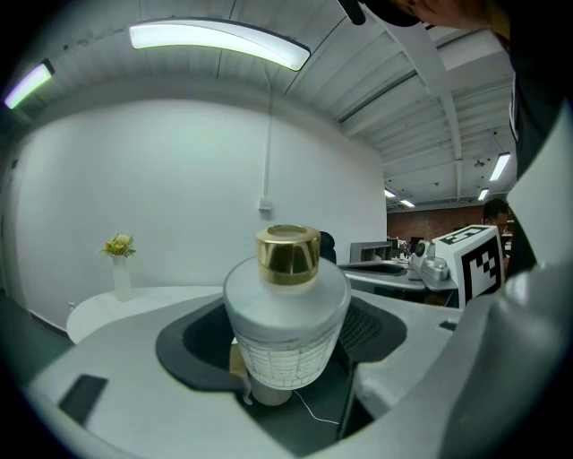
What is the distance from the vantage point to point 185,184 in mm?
729

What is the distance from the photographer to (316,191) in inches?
47.00

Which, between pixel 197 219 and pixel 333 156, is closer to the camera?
pixel 197 219

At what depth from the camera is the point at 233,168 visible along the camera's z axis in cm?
87.1

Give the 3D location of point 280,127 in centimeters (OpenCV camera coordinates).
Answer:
(-5.0, -90.4, 104.5)

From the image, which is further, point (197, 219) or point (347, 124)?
point (347, 124)

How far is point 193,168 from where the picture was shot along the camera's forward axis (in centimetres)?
74.9

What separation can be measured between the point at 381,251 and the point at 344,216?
73.8cm

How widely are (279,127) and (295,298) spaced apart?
4.449 feet

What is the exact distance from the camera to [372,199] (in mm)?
1642

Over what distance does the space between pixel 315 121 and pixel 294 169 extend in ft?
2.434

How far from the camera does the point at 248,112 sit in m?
0.911

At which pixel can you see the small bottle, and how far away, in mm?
(284, 333), 51 mm

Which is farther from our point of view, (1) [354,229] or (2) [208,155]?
(1) [354,229]

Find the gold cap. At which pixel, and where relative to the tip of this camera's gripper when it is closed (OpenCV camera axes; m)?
(288, 255), offset (-0.007, -0.042, -0.053)

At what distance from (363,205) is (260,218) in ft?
4.272

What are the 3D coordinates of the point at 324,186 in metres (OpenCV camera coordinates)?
(0.368, -0.410, 1.241)

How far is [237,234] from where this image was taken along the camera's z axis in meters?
0.880

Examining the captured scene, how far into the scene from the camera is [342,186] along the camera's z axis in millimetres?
1362
